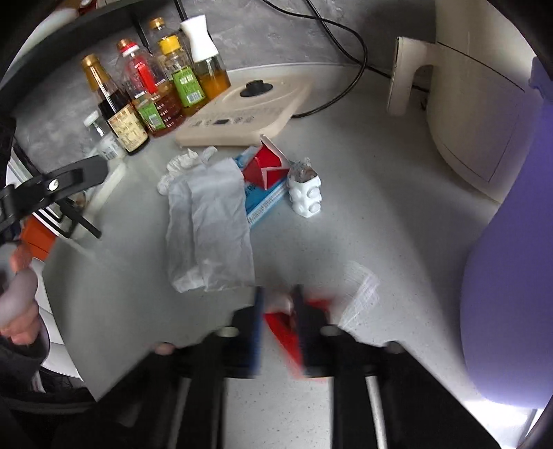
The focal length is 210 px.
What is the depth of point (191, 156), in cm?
24.2
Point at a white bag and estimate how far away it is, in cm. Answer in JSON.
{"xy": [211, 235], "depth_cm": 14.7}
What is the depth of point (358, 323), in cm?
12.5
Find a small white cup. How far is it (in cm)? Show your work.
Position in the image: (306, 195)
Edge pixels: (301, 160), (307, 218)
Size in the image = sqrt((307 - 301)**2 + (218 - 160)**2) = 58 px
Real size ~ 4.6 cm
Depth = focal length * real size / size in the image = 210 * 4.6 / 58 = 16.7 cm
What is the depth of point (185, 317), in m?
0.149
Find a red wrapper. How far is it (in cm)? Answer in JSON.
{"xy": [282, 325], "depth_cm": 10.8}
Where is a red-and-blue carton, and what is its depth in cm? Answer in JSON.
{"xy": [266, 173], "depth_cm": 17.3}
